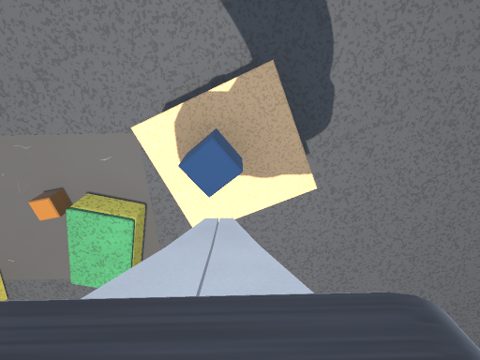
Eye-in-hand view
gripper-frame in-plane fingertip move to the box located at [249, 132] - 1.8 cm to the right, then 2.9 cm up
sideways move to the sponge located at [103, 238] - 13.8 cm to the left
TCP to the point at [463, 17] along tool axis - 15.1 cm
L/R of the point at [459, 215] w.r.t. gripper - right
